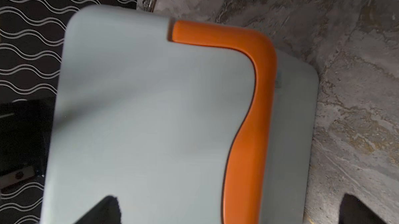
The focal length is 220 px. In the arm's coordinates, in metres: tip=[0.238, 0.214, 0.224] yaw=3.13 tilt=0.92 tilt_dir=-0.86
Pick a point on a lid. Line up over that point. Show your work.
Lid: at (147, 129)
Spot straight below the gripper: (356, 157)
Error right in the picture ≈ -0.079 m
Error up in the picture ≈ 0.030 m
Picture right, in the arm's axes = (cos(yaw), sin(yaw)) = (cos(3.13), sin(3.13)) = (-1.000, 0.012)
Picture up, in the arm's axes = (-sin(yaw), cos(yaw)) = (-0.012, -1.000)
Move = error right · picture right + error up · picture up = -0.079 · (-1.000, 0.012) + 0.030 · (-0.012, -1.000) = (0.079, -0.031) m
New position = tip + move = (0.238, 0.214) + (0.079, -0.031) = (0.317, 0.183) m
Length of the move = √(0.079² + (-0.031)²) = 0.085 m
Already lined up (within 0.02 m)? 0.085 ≥ 0.02, so no
